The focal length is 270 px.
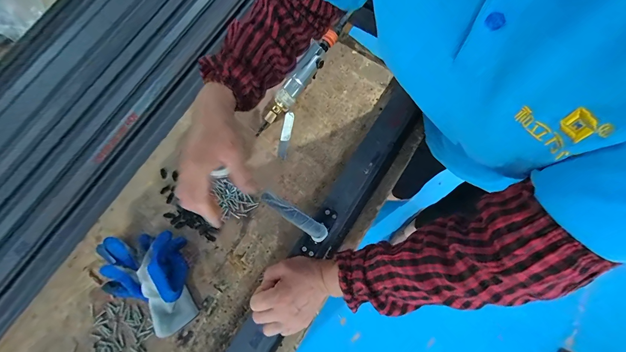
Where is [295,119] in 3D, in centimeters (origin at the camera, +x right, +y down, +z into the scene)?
(-3.7, -12.0, 57.3)

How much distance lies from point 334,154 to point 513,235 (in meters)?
0.368

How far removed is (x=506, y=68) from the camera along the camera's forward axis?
0.206 meters

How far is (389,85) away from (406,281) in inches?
16.73

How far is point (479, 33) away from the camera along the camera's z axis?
21.0 cm

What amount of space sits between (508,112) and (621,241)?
112mm

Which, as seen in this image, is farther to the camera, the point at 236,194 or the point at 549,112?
the point at 236,194

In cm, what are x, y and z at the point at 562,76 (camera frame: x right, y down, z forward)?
(16.4, -6.5, 17.5)

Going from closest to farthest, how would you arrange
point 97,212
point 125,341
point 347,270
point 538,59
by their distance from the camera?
point 538,59
point 347,270
point 125,341
point 97,212

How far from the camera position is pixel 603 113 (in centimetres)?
16.3

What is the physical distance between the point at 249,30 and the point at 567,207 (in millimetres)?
372

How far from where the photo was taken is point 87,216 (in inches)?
21.37

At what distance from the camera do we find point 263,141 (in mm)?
559

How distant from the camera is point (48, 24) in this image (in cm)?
53.7

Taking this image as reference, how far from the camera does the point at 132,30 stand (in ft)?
1.846

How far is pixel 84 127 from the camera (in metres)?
0.534

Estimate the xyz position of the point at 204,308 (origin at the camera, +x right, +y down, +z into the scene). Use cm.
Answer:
(-20.1, 24.3, 49.3)

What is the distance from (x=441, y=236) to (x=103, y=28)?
28.83 inches

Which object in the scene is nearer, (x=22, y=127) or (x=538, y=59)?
(x=538, y=59)

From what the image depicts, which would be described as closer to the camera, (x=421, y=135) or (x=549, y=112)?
(x=549, y=112)

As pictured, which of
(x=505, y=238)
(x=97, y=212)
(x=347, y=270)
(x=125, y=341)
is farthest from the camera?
(x=97, y=212)

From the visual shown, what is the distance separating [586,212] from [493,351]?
159.9 centimetres

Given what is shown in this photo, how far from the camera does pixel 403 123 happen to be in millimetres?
485
